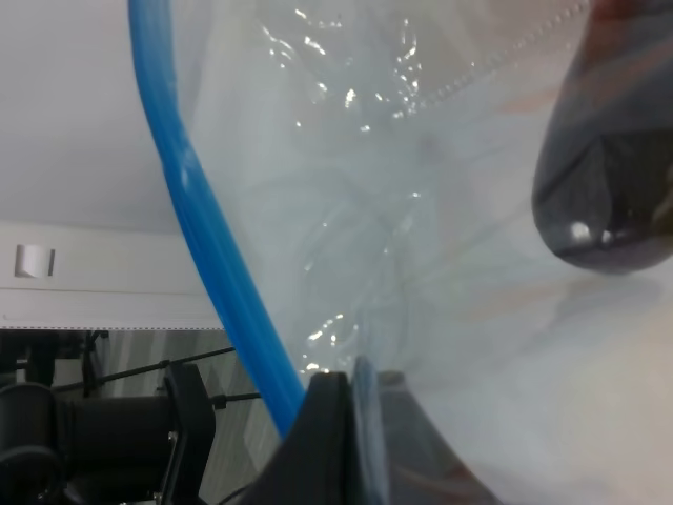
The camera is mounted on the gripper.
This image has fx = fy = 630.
<question>Would the spot at <140, 487> be more than 10 in from the camera in this shot? (Y/N)</question>
<answer>Y</answer>
<question>Compute the depth of the spot at <153, 416> in camera coordinates. (in inches) Just the number.</question>
<answer>23.9</answer>
<question>Which is farther from the spot the photo was taken from, the spot at <176, 476> or the spot at <103, 437>?</question>
<answer>spot at <176, 476></answer>
<question>What's the z-distance of the spot at <160, 477> from the camera (inches)? Just the number.</question>
<answer>24.5</answer>
